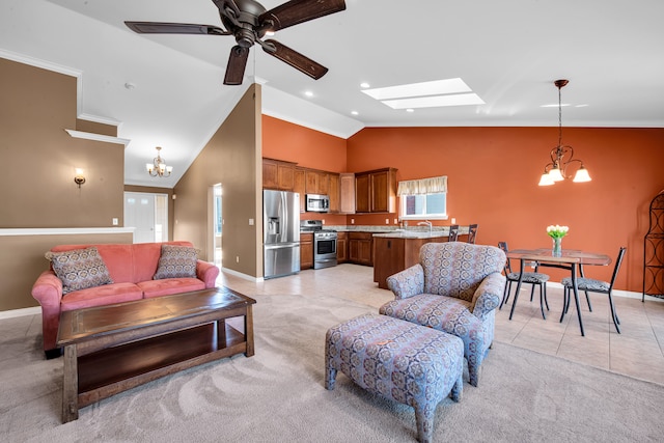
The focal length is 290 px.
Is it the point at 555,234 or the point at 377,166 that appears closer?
the point at 555,234

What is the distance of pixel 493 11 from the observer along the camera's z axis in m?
2.40

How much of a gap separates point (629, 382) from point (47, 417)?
153 inches

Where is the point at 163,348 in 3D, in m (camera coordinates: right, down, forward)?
(-1.37, 1.03, 2.35)

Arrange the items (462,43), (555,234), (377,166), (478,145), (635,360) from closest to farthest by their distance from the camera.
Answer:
(635,360), (462,43), (555,234), (478,145), (377,166)

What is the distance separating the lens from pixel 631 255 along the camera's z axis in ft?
14.0

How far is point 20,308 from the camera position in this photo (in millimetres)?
3691

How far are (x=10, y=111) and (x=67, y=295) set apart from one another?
3.21 metres

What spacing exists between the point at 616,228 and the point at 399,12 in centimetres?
451

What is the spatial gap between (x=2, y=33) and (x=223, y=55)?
2717 millimetres

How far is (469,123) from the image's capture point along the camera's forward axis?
5.64 m

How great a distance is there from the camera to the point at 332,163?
7621mm

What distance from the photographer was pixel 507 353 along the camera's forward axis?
8.32 feet

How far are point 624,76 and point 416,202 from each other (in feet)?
13.2

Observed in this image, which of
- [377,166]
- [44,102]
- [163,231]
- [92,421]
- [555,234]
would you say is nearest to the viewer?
[92,421]

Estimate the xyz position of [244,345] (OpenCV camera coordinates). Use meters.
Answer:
(-0.74, 1.05, 2.45)

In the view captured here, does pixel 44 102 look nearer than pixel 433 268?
No

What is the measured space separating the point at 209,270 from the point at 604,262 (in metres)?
4.32

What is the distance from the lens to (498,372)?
2211 millimetres

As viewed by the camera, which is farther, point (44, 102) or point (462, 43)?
point (44, 102)

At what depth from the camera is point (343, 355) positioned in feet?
6.09

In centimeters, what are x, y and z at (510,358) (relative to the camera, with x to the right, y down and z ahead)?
(151, 115, 244)

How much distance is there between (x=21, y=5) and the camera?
11.6ft
